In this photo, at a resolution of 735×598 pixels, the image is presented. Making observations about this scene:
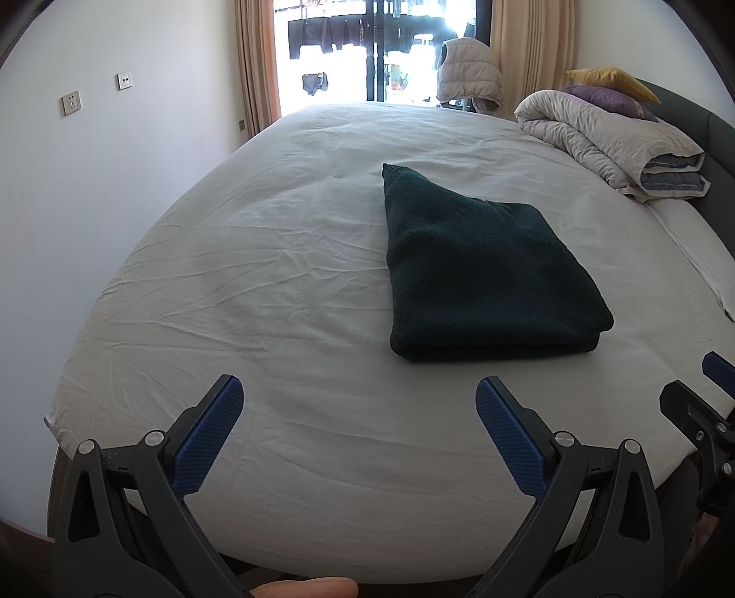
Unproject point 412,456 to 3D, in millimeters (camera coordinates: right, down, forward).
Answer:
(40, 121, 192)

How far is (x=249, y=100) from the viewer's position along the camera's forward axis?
1.668 metres

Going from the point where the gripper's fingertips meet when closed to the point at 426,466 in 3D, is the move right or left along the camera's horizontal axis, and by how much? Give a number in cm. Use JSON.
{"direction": "right", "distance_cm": 5.1}

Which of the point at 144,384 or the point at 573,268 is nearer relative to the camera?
the point at 144,384

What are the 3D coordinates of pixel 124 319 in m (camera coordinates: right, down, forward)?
(-0.305, 0.028, 0.274)

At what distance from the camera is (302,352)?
252 mm

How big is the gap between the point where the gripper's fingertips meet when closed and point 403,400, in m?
0.110

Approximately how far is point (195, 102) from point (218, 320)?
1.640m

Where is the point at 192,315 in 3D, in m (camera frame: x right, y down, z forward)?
(-0.184, 0.020, 0.275)

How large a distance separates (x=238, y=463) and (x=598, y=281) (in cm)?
47.4

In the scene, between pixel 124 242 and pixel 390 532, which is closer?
pixel 390 532

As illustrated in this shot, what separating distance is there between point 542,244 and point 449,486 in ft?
1.003

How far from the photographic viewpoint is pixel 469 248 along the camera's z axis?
294mm

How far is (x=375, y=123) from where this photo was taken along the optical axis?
30.84 inches

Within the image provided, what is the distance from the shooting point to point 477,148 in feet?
2.140

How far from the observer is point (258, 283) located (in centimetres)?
30.2

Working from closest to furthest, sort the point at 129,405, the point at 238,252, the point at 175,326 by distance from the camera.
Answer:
the point at 129,405 < the point at 175,326 < the point at 238,252

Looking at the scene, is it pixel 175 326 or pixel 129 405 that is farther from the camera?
pixel 175 326

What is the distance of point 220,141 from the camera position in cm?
153.2

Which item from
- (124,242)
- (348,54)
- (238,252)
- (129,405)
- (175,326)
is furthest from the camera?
(348,54)

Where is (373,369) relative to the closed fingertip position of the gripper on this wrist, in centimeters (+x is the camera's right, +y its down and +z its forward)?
(1.1, 2.8, 11.1)

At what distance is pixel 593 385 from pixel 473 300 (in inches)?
6.45

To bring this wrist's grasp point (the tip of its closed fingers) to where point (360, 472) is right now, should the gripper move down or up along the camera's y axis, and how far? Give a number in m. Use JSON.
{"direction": "down", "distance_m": 0.096}

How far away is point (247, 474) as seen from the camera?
0.181 metres

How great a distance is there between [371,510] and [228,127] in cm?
215.1

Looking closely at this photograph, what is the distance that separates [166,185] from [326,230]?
1265 millimetres

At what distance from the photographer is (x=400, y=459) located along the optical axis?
0.190 m
